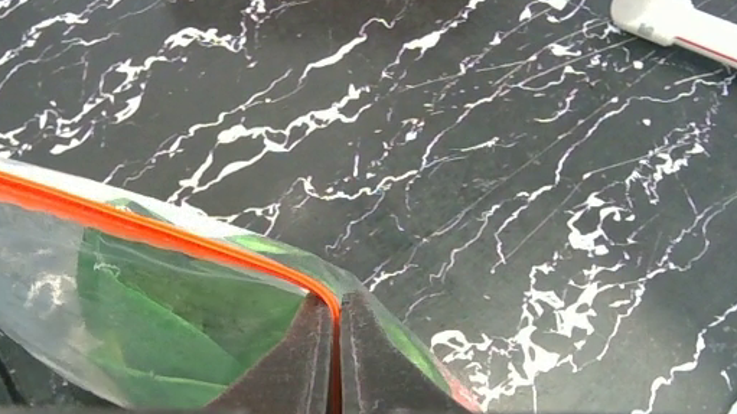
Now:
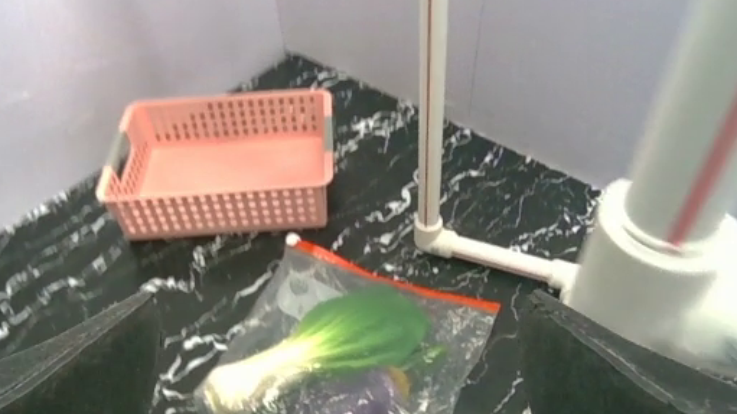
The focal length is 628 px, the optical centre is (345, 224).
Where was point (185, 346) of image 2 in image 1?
[221, 139]
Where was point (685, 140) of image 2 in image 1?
out of view
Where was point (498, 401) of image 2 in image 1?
[720, 309]
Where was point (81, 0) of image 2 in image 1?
out of view
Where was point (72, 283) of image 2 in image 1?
[70, 19]
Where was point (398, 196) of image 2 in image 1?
out of view
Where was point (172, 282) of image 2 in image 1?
[213, 33]
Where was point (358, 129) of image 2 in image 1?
out of view
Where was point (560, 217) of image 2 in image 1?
out of view
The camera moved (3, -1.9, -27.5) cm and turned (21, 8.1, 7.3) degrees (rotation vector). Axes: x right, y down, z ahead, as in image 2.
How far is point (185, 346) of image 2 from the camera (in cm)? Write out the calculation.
Match in image 1: (221, 139)
Lens distortion: small
With the camera's turn undone = (221, 139) rotated by (-21, -8.1, -7.3) degrees = (125, 397)
Shift in x = 125 − 185 = -60 px
Pixels from centre = 125 − 345 = -220 px
Depth = (focal length × move right − pixels from centre × move ahead) / shift = (628 × 3 − (-220) × (-27.5)) / (-60) = (1884 − 6050) / (-60) = -4166 / (-60) = 69.4 cm
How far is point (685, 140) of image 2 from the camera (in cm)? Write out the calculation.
Match in image 1: out of view, so can't triangulate
Estimated depth ≈ 13.4 cm
